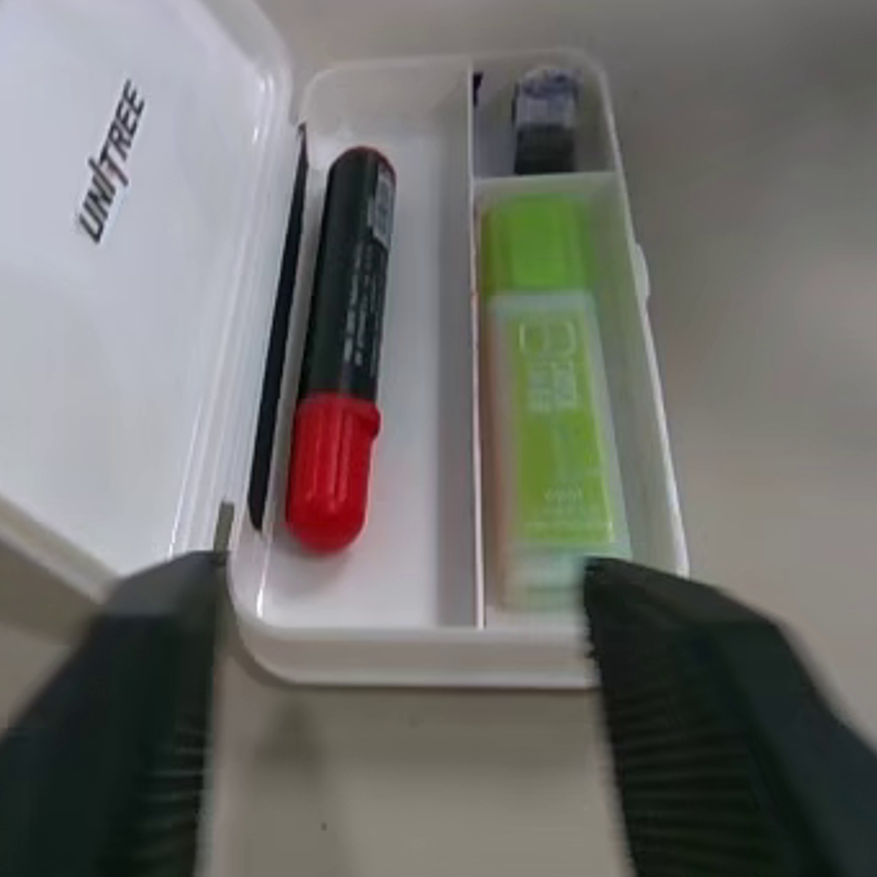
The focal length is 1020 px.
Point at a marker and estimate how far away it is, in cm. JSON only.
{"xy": [343, 343], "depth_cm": 21.5}
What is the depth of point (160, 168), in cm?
21.9
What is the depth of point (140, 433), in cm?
18.4
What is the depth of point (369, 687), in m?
0.188
